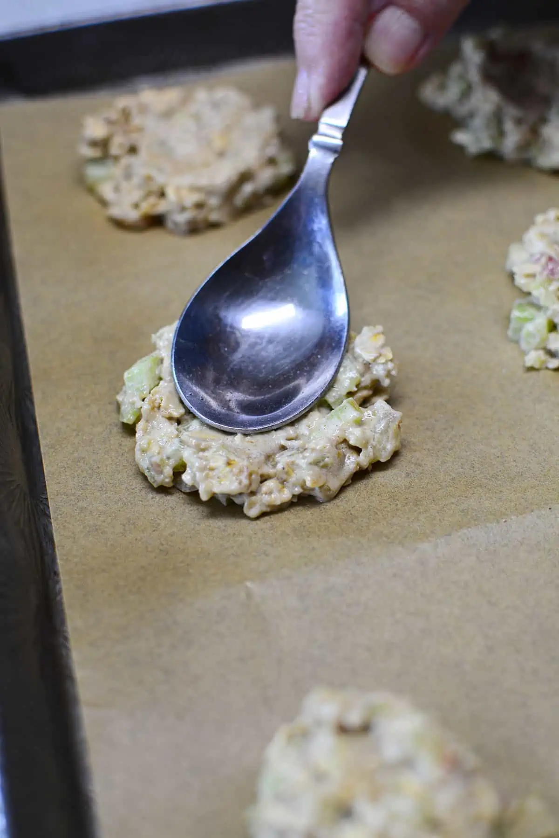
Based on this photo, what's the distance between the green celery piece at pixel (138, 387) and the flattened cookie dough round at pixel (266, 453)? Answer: Best guess: 1.4 in.
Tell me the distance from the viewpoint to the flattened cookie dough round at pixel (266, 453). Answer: 11.4 in, roughly.
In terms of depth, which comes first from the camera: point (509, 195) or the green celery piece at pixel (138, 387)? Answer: the green celery piece at pixel (138, 387)
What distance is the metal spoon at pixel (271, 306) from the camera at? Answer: I'd say 12.1 in.
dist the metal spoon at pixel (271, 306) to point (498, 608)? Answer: Around 3.6 in, point to point.
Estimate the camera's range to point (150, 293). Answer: Depth: 13.2 in.
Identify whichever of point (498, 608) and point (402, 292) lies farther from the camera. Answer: The farther one is point (402, 292).
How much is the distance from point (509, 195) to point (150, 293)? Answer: Best guess: 4.1 in.
